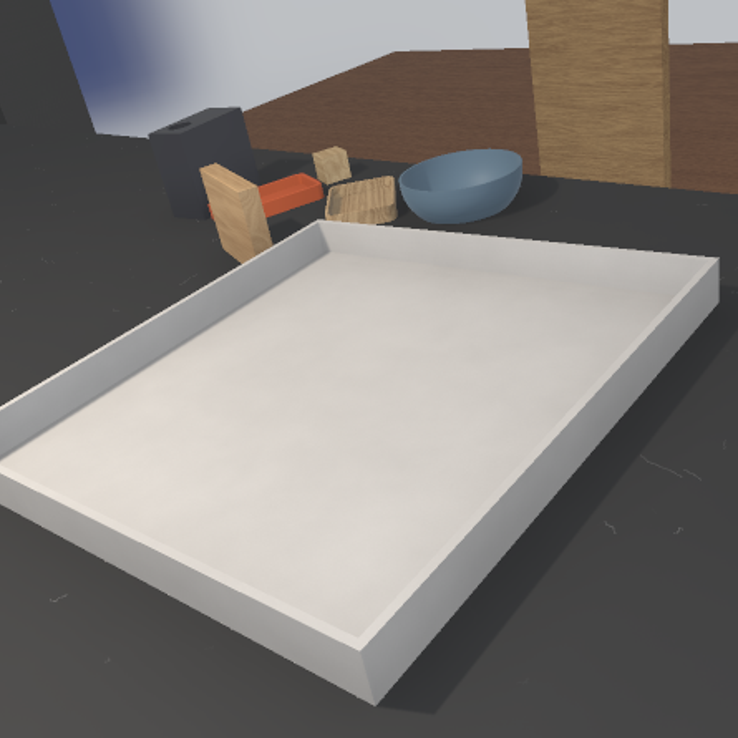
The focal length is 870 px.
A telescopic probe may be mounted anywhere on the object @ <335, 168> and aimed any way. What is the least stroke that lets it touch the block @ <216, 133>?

4.9 cm

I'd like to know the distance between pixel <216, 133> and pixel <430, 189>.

18.8 cm

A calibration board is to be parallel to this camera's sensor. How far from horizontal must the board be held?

61 deg

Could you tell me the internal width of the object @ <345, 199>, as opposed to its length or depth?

4.7 cm

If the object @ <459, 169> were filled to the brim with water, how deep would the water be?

2.5 cm

